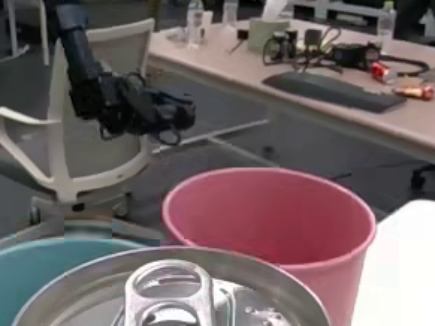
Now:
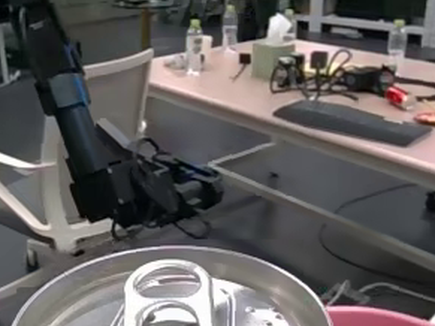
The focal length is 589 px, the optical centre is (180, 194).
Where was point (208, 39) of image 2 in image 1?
[209, 14]
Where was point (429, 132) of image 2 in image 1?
[404, 102]
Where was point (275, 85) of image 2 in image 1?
[268, 58]
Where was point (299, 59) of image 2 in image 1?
[293, 34]
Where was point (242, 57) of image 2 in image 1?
[240, 33]
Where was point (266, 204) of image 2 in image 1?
hidden
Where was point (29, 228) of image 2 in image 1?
[33, 180]
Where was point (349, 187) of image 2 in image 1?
[339, 164]
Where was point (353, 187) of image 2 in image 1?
[344, 164]
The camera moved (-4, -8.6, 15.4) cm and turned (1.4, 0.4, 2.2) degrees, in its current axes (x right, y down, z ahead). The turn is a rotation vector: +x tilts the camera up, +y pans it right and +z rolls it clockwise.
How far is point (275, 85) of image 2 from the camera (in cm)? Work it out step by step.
In image 1: (268, 58)
Lens distortion: small
Corrected for the turn = (268, 58) rotated by (-1.4, -0.4, -2.2) degrees = (258, 70)
Shift in x = 258 - 275 = -17 px
Pixels from centre = 258 - 180 = 78 px
Depth = (focal length * move right - pixels from centre * move ahead) / shift = (589 * (-4) - 78 * 15.4) / (-17) = (-2356 - 1201.2) / (-17) = -3557.2 / (-17) = 209.2 cm
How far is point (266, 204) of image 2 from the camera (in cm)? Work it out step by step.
In image 1: hidden, so can't triangulate
Depth ~ 307.0 cm
